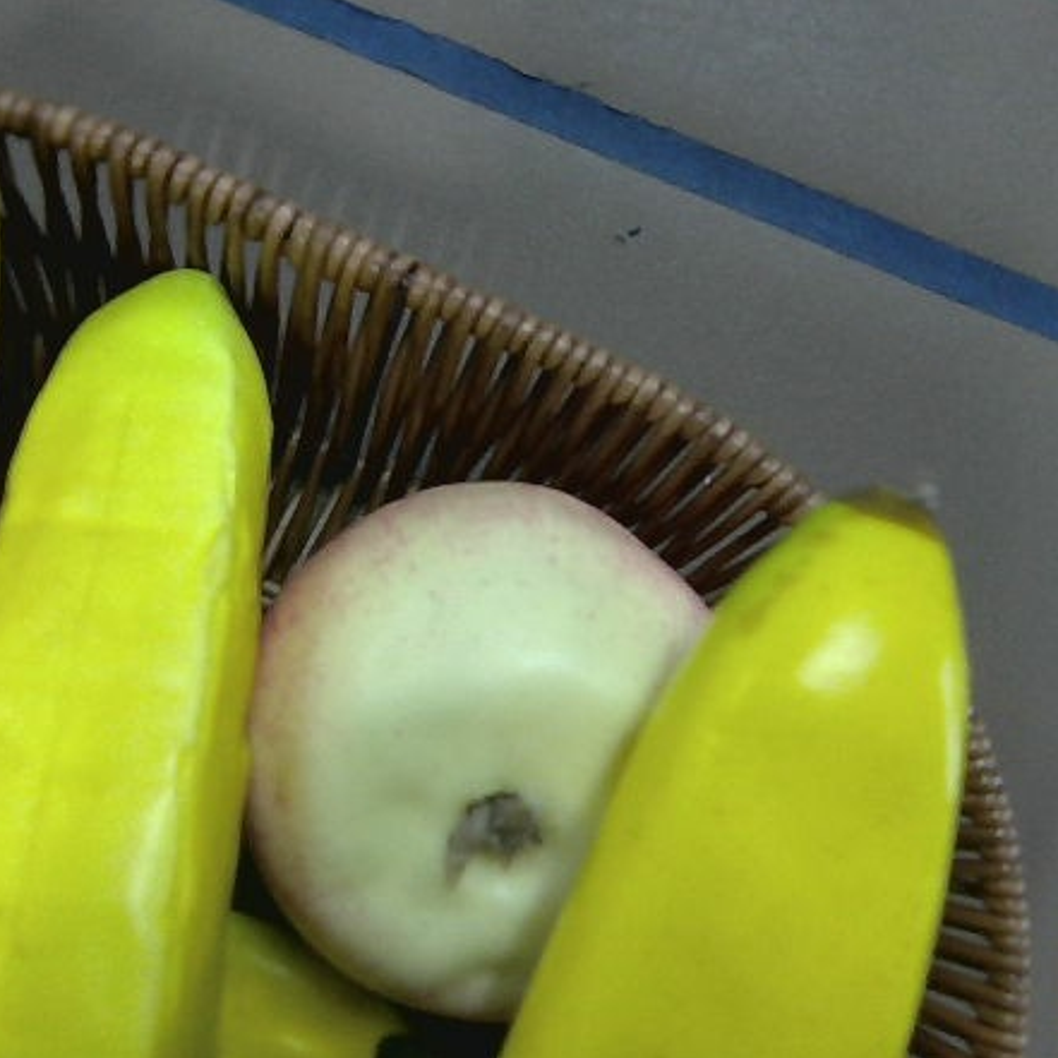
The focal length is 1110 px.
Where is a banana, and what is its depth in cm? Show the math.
Pixel: (749, 920)
Edges: (629, 753), (946, 886)
Span in the image = √((946 - 629)² + (886 - 753)²) = 344 px
Physical span ≈ 3.9 cm
Depth = focal length × physical span / span in the image = 1110 × 3.9 / 344 = 12.6 cm
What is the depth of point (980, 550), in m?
0.227
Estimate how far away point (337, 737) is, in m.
0.145
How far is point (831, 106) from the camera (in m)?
0.223
